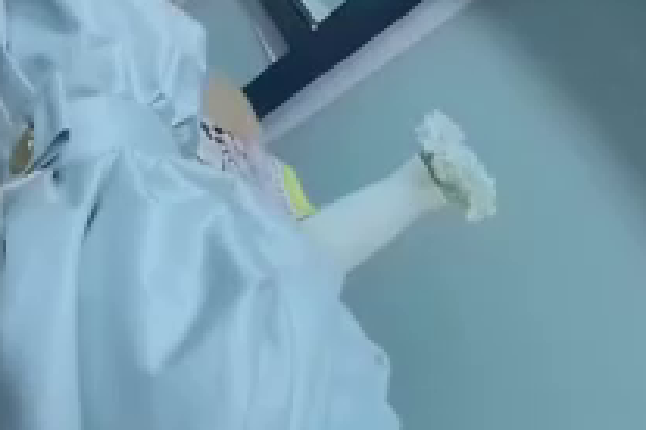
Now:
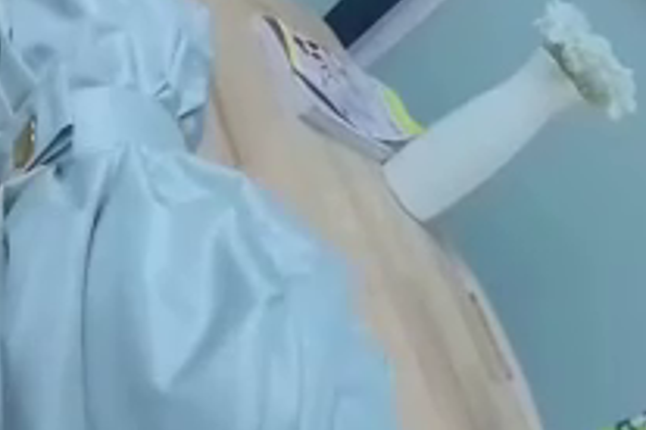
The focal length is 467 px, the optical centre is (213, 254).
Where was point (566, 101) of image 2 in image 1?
[432, 204]
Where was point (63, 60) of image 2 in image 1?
moved
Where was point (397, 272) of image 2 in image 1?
hidden
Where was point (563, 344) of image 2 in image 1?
[437, 406]
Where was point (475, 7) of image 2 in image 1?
[388, 90]
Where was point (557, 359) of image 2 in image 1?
[431, 419]
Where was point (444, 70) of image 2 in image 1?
[353, 145]
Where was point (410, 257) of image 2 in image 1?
hidden
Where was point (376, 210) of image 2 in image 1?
hidden
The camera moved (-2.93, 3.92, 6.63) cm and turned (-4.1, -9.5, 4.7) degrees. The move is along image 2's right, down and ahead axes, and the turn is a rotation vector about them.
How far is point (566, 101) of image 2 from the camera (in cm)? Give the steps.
In image 1: (432, 204)
Lens distortion: too large to triangulate
Estimated depth ≈ 42.3 cm
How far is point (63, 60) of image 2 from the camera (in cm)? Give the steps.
In image 1: it moved, so can't triangulate
Estimated depth ≈ 11.6 cm
